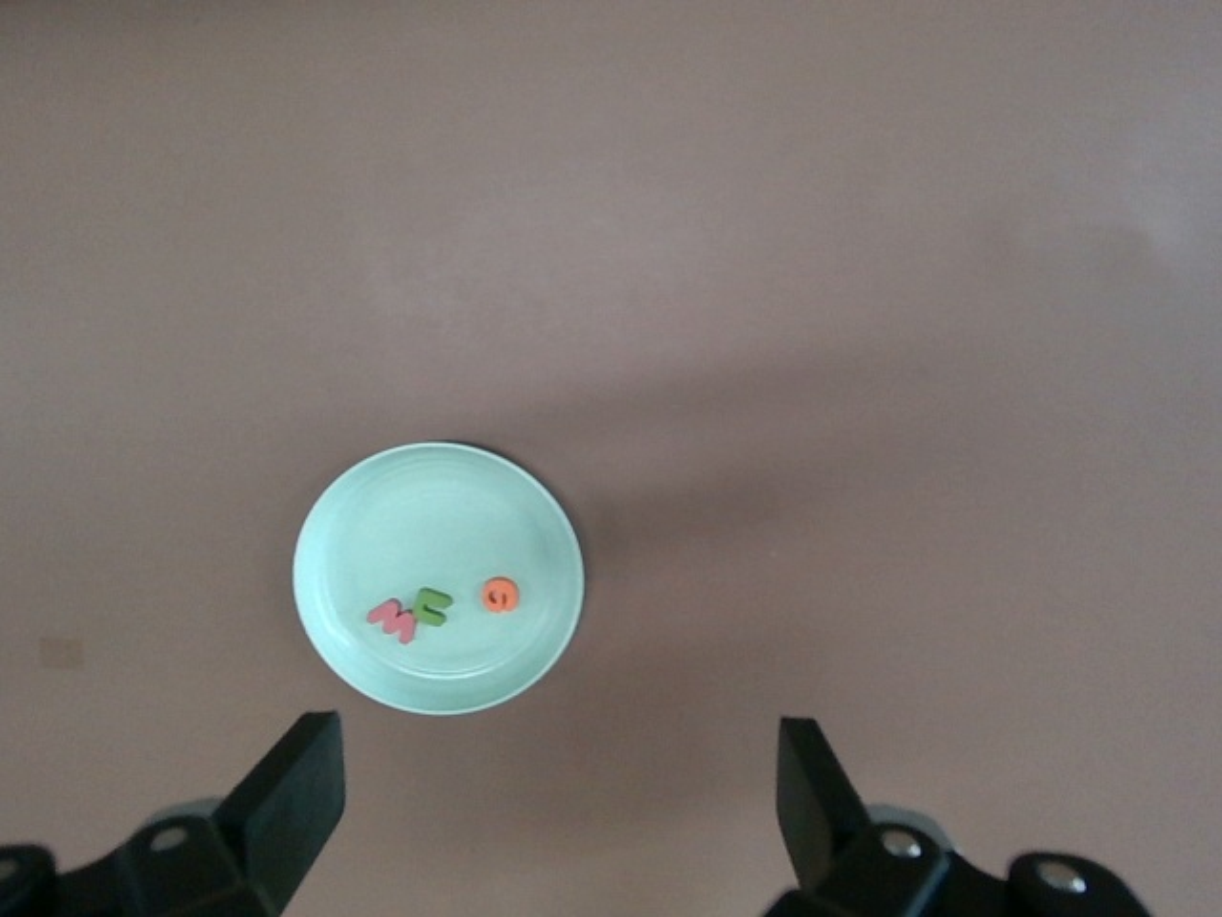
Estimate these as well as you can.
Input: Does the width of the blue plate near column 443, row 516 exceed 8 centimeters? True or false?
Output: true
